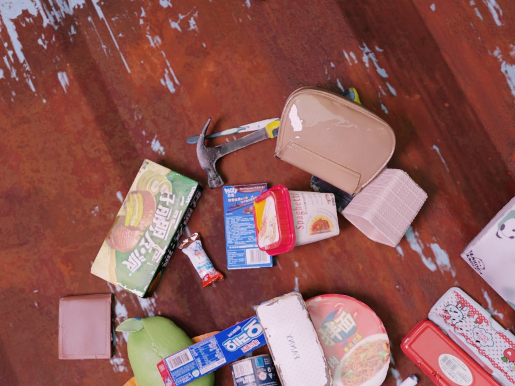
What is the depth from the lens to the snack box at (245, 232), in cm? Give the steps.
Opposite edges: (244, 184), (250, 268)
True span across the line of sight ≈ 15.9 cm
Span in the image = sqrt((250 - 244)^2 + (268 - 184)^2) = 84 px
Focal length ≈ 570 px
Depth = focal length * true span / span in the image = 570 * 15.9 / 84 = 107.9 cm
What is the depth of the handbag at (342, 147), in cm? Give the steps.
Opposite edges: (282, 112), (387, 163)
True span across the line of sight ≈ 20.6 cm
Span in the image = sqrt((387 - 282)^2 + (163 - 112)^2) = 117 px
Depth = focal length * true span / span in the image = 570 * 20.6 / 117 = 100.4 cm
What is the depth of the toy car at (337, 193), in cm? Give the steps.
Opposite edges: (310, 181), (350, 201)
True span across the line of sight ≈ 8.4 cm
Span in the image = sqrt((350 - 310)^2 + (201 - 181)^2) = 45 px
Depth = focal length * true span / span in the image = 570 * 8.4 / 45 = 106.4 cm
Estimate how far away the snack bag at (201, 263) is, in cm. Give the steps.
Opposite edges: (187, 237), (213, 282)
True span across the line of sight ≈ 9.7 cm
Span in the image = sqrt((213 - 187)^2 + (282 - 237)^2) = 52 px
Depth = focal length * true span / span in the image = 570 * 9.7 / 52 = 106.3 cm
